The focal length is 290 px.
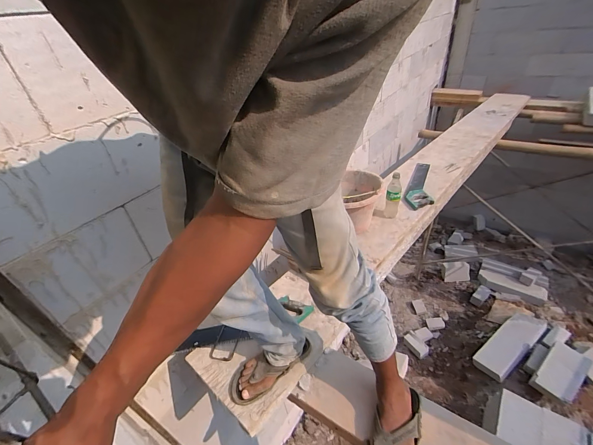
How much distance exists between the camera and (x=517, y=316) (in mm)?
2262

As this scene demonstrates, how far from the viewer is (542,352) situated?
73.74 inches

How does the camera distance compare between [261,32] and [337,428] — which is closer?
[261,32]

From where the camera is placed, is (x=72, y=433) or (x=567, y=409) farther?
(x=567, y=409)

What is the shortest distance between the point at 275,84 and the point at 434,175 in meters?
1.59

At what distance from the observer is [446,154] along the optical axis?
5.817 ft

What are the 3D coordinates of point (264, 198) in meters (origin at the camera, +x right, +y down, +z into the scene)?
(-0.027, -0.020, 0.247)

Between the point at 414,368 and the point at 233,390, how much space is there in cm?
212.1

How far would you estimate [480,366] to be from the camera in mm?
2118

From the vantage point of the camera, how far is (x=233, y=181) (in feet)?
0.79

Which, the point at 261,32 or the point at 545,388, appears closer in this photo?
the point at 261,32

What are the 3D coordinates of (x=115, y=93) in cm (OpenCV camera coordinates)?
(-42.1, -30.1, 67.1)

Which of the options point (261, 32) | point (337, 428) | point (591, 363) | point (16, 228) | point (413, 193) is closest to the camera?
point (261, 32)

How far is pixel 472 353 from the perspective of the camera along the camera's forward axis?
2.26 metres

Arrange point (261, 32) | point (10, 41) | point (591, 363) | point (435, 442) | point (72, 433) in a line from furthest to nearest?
point (591, 363), point (435, 442), point (10, 41), point (72, 433), point (261, 32)

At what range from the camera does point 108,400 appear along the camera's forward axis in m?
0.25

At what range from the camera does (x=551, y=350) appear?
1.83 m

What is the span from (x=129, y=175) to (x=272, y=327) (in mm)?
533

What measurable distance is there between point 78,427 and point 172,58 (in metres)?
0.31

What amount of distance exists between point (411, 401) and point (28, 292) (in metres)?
0.93

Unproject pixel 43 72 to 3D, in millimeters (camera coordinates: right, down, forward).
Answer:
(-491, -290, 558)

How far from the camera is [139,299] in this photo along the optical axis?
0.926 ft

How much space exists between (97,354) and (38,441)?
65.8 centimetres
